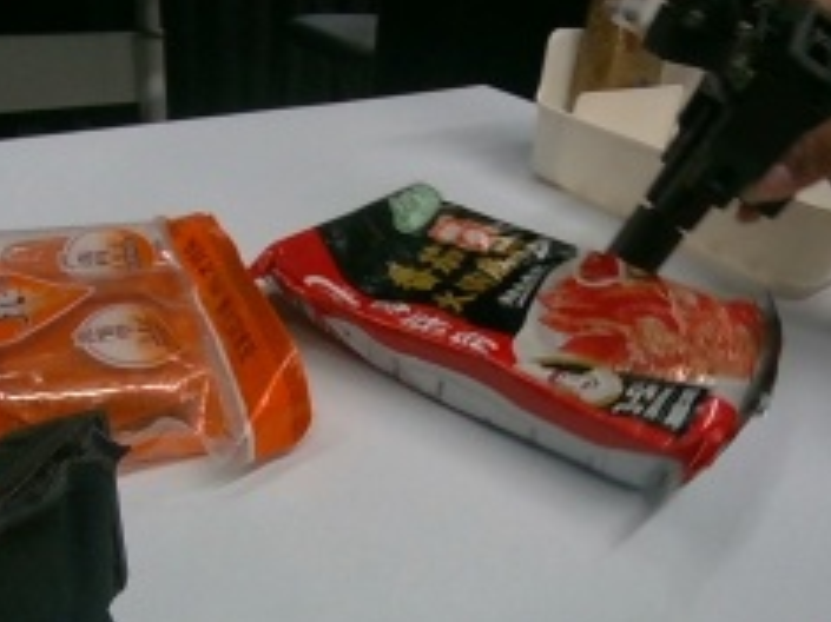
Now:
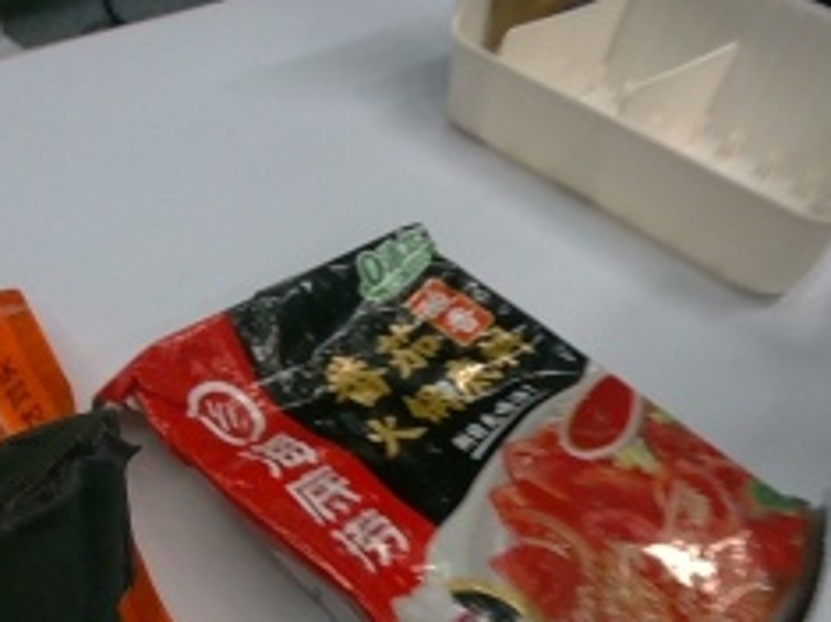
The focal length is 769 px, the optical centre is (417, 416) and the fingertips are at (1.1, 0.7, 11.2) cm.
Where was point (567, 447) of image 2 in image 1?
[584, 283]
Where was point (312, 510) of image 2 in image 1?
[426, 330]
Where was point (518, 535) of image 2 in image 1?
[570, 333]
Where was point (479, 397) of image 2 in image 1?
[505, 275]
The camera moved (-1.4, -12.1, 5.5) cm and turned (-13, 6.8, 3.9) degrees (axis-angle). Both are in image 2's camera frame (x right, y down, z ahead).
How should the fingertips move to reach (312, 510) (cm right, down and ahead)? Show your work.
Match in image 1: (426, 330)
Lens distortion: small
Without the rotation = (426, 330) rotated by (13, -6.8, -3.9) degrees = (320, 147)
Disparity in y = 147 - 510 = -363 px
Pixels from centre = 147 - 416 = -269 px
Depth = (focal length * move down - pixels from centre * move ahead) / disparity = (769 * (-12.1) - (-269) * 5.5) / (-363) = (-9304.9 - (-1479.5)) / (-363) = -7825.4 / (-363) = 21.6 cm
Right of the camera = (x - centre x) * depth / focal length = (312 - 417) * 21.6 / 769 = -2.9 cm
Down from the camera = (y - centre y) * depth / focal length = (510 - 416) * 21.6 / 769 = 2.6 cm
From the fingertips = (right, down, depth) - fingertips = (-2.9, 2.6, 21.6) - (1.1, 0.7, 11.2) = (-4.0, 1.9, 10.4) cm
Would closing now pinch that exact spot? no
